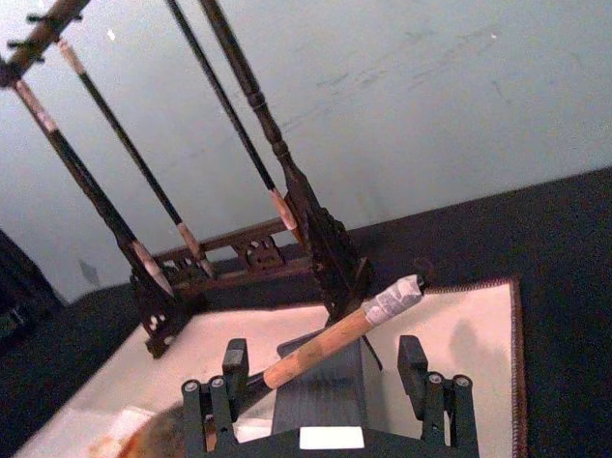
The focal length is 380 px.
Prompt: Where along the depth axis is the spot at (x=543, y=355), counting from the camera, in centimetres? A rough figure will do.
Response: 23 cm

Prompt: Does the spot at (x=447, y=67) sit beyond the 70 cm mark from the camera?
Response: no

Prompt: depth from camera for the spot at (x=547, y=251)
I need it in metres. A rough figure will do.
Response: 0.30 m

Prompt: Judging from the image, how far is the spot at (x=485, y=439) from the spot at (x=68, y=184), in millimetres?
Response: 785 mm

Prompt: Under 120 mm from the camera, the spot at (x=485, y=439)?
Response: no

